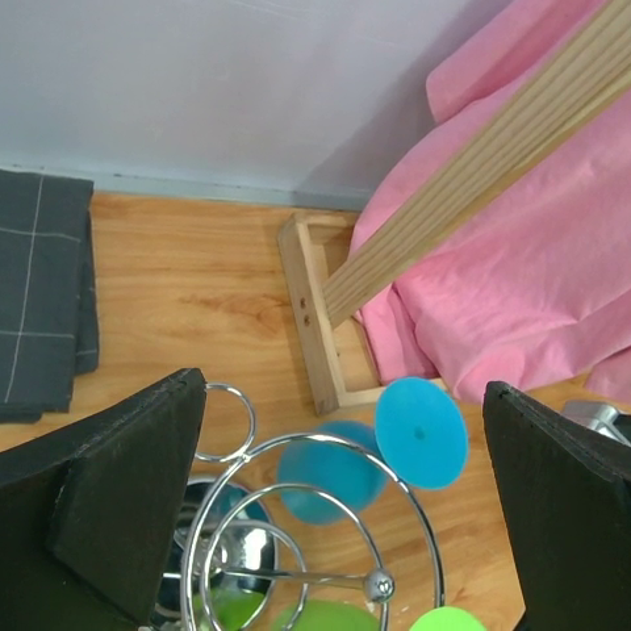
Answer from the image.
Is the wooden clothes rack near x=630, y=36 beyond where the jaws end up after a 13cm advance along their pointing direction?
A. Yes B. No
A. Yes
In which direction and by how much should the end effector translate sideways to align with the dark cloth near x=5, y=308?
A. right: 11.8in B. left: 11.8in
B. left: 11.8in
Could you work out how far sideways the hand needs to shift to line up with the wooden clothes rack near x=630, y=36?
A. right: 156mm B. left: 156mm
A. right: 156mm
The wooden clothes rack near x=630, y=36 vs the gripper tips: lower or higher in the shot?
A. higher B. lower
A. higher
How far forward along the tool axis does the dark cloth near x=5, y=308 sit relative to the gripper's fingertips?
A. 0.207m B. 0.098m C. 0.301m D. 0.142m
A. 0.207m
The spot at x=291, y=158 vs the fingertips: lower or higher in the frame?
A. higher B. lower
A. higher
